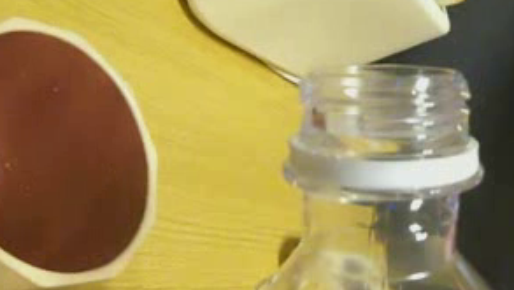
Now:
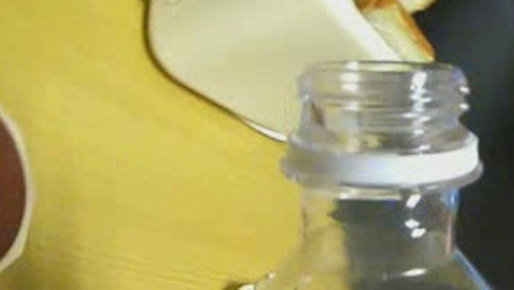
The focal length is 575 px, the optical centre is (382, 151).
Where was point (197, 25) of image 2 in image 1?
out of view
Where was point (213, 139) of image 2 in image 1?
[254, 91]
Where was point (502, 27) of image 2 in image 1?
out of view
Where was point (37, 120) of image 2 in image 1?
hidden
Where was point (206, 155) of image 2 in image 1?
[251, 107]
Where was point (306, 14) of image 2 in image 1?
out of view
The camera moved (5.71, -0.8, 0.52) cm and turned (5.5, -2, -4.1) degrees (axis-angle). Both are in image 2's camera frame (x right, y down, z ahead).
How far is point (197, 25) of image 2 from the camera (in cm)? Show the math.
Match in image 1: out of view, so can't triangulate
Depth ~ 39.4 cm
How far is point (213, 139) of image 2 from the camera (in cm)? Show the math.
Match in image 1: (254, 91)
Lens distortion: too large to triangulate
Depth ~ 48.6 cm
